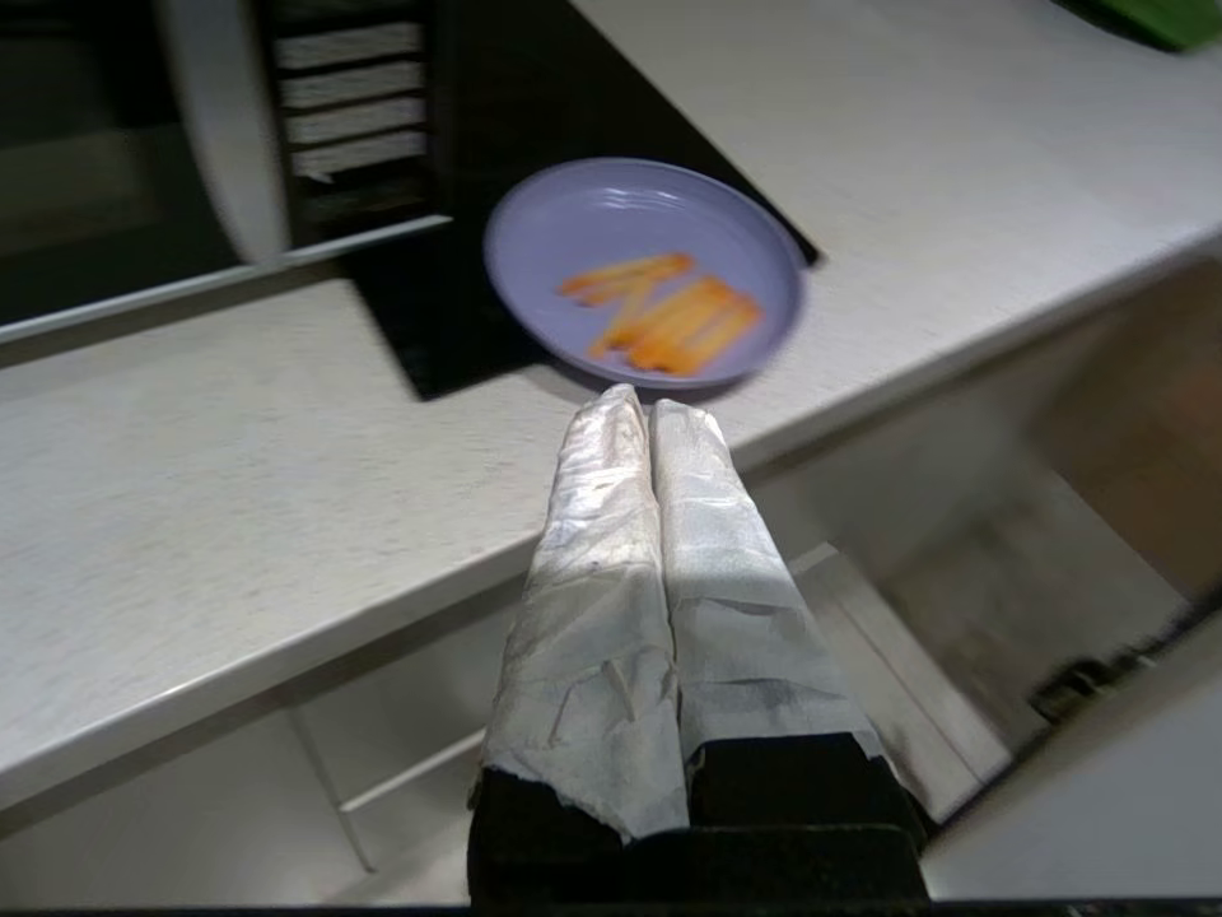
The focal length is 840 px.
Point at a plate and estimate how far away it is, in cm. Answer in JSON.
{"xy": [593, 214], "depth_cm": 54.2}
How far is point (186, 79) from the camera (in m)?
0.376
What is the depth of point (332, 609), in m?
0.392
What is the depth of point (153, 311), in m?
0.481
